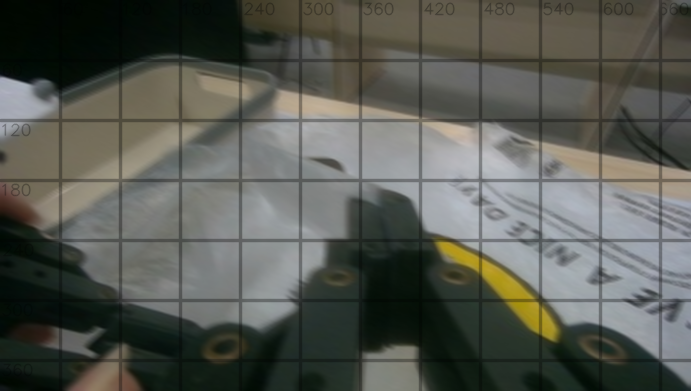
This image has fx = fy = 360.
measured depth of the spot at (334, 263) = 8.2 centimeters
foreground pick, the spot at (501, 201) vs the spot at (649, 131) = the spot at (501, 201)
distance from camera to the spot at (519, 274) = 25.5 centimeters
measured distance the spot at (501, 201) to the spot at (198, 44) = 128.9 centimeters
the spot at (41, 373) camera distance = 11.3 centimeters
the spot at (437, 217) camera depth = 30.5 centimeters
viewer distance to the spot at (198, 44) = 126.3 centimeters
